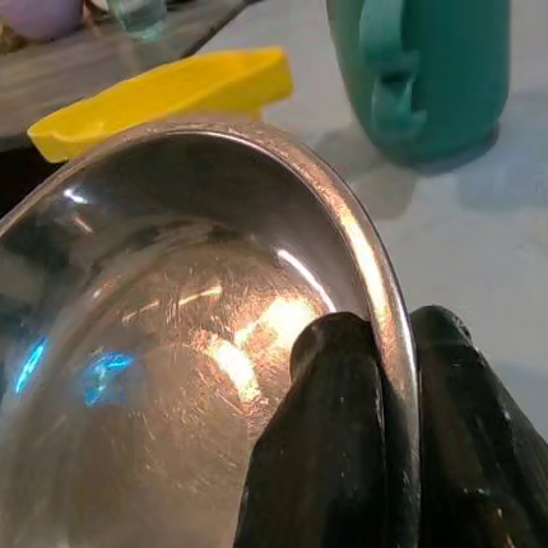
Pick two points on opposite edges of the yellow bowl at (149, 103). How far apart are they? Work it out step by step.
True size: about 13.7 cm
Edges: (28, 130), (290, 73)
Apparent size = sqrt((290 - 28)^2 + (130 - 73)^2) = 268 px
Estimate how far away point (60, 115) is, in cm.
27.3
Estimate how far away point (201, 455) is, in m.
0.128
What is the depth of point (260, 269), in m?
0.138
